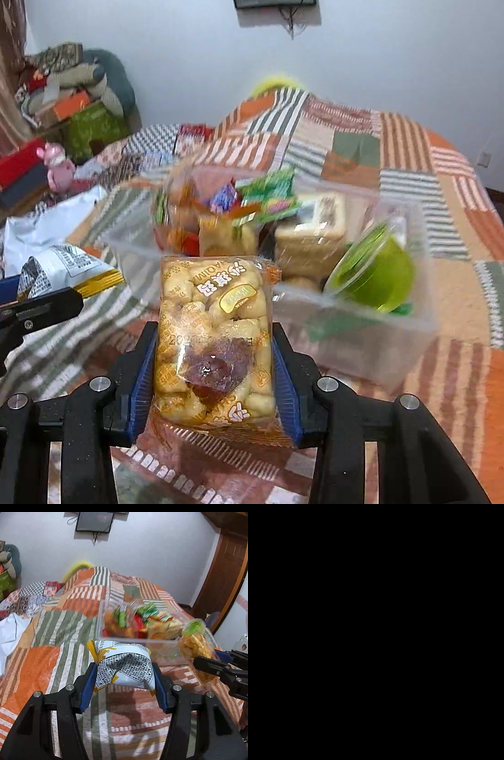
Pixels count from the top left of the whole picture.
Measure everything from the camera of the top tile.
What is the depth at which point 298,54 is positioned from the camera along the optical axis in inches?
46.10

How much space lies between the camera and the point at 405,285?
0.14 meters

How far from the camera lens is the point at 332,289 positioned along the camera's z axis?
16.3 centimetres

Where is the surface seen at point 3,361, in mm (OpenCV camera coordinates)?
(-104, 47, 79)

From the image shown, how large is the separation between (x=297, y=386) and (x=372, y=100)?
1.56 metres

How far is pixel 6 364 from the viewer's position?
7.18 inches

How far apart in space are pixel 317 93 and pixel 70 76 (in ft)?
4.66

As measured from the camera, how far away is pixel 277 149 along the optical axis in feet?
1.71

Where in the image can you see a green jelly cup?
(379,273)

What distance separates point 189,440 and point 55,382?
0.13 meters

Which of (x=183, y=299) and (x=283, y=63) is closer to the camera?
(x=183, y=299)

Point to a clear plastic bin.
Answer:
[365, 343]

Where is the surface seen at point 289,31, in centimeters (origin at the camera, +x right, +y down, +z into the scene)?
(23.1, -108.7, 109.0)

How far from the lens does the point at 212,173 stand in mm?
320

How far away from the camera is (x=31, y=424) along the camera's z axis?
1.90 inches

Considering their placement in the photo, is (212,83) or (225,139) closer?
(225,139)

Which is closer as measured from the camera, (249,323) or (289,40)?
(249,323)

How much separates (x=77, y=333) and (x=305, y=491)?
9.35 inches

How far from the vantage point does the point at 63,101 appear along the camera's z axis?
1.11 metres
